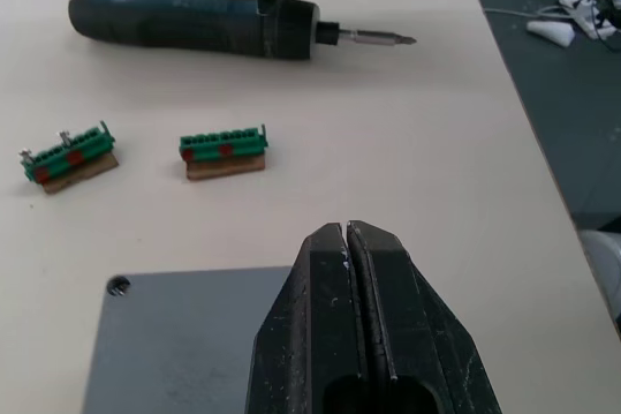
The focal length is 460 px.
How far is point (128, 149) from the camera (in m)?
0.261
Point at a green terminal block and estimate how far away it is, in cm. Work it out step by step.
Position in the image: (74, 152)
Opposite edges: (25, 171), (108, 131)
Size in pixels = √((108 - 25)² + (171 - 131)²) = 92 px
Actual size ≈ 4.6 cm
Depth = focal length · actual size / size in pixels = 460 · 4.6 / 92 = 23.0 cm
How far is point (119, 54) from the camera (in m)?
0.311
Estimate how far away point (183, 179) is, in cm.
25.1
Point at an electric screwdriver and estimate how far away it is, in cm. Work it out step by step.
Position in the image: (156, 17)
Opposite edges: (70, 10), (414, 39)
Size in pixels = √((414 - 70)² + (39 - 10)²) = 345 px
Actual size ≈ 23.7 cm
Depth = focal length · actual size / size in pixels = 460 · 23.7 / 345 = 31.6 cm
